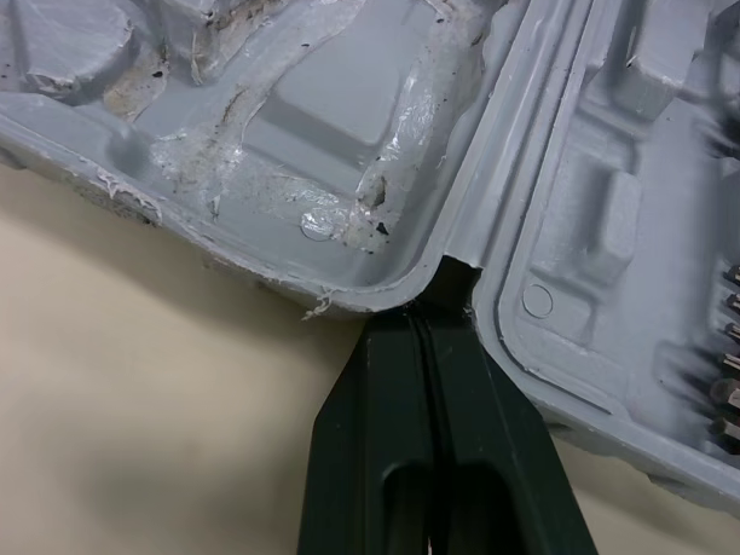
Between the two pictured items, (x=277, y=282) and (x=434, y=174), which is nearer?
(x=277, y=282)

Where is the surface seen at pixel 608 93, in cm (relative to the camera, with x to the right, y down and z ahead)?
(6.5, -5.0, 12.8)

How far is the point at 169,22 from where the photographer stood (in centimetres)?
9.8

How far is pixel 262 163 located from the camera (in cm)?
10.3

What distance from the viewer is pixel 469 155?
95mm

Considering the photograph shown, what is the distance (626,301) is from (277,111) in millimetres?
90

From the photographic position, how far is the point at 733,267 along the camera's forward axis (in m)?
0.12

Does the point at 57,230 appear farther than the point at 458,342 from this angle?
Yes

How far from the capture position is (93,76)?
91 mm

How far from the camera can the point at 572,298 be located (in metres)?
0.10

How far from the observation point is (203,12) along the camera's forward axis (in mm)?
98

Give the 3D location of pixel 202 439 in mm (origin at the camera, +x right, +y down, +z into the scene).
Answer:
(-32, 31, 92)

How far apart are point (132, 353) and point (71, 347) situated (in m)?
0.01

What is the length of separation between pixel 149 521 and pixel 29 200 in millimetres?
70

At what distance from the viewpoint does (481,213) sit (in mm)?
92

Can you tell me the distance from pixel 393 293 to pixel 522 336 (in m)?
0.03

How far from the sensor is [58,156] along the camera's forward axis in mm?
79

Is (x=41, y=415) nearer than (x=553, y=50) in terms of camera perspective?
Yes

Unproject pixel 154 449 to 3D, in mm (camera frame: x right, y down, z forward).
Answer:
(-41, 32, 90)

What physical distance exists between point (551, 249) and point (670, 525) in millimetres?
65
